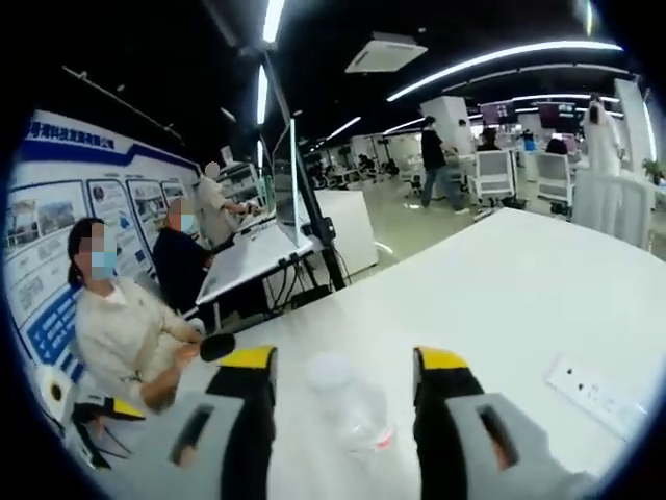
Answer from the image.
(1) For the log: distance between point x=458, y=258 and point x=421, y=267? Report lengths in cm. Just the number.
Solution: 10.0
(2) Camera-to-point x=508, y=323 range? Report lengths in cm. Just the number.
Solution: 27.2
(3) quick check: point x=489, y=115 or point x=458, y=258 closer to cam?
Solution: point x=458, y=258
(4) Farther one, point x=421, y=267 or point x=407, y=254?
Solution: point x=407, y=254
